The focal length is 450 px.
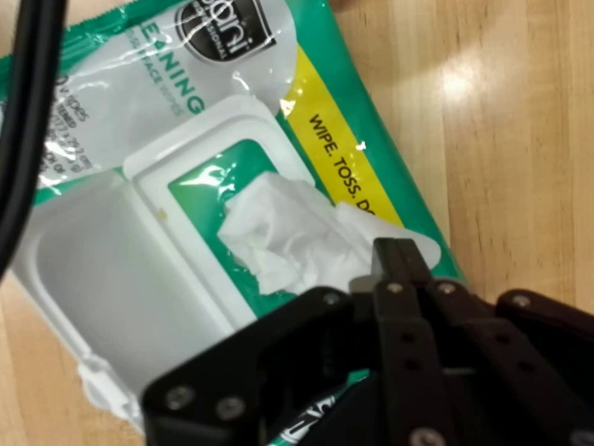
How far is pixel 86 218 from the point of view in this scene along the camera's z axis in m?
0.157

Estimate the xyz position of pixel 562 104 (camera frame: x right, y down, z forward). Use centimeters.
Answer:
(15.4, -6.8, 25.6)

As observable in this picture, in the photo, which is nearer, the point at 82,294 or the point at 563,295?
the point at 82,294

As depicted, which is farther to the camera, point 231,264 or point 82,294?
point 231,264

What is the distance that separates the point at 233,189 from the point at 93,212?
0.053 m

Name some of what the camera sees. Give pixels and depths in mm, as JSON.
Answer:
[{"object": "white wipe", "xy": [291, 241], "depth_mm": 176}, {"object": "flipped-back lid", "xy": [117, 267], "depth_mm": 165}]

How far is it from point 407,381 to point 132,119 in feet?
0.476

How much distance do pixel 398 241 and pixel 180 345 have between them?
0.299 feet

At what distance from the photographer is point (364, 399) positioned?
3.49 inches

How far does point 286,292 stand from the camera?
0.197 metres

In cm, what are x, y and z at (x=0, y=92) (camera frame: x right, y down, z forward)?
(-11.3, -5.0, 17.9)

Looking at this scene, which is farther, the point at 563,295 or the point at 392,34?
the point at 563,295

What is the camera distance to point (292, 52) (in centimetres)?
18.7

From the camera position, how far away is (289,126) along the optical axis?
0.188 m

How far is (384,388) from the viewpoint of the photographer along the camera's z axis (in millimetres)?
85

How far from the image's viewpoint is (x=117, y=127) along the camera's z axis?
179 mm

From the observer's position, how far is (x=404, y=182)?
0.204 metres
